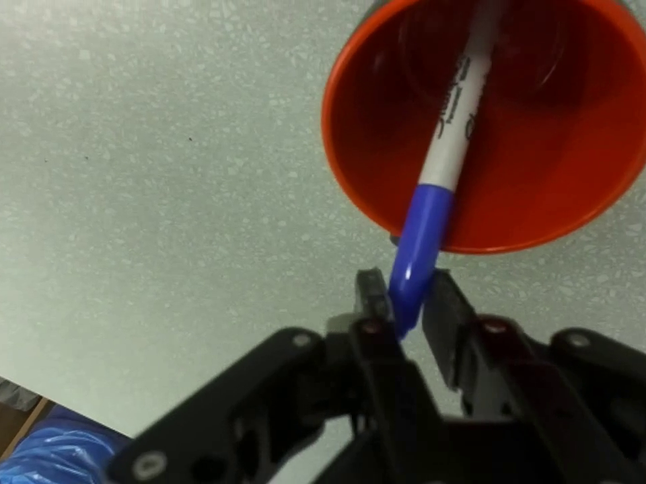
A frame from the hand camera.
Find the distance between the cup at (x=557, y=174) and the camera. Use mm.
161 mm.
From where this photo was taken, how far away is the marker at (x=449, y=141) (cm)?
15 cm.
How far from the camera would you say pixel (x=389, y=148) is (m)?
0.18 m.
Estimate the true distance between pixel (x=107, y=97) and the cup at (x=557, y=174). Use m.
0.23 m.
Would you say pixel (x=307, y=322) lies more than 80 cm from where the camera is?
No.
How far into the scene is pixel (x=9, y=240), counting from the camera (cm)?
39 cm.
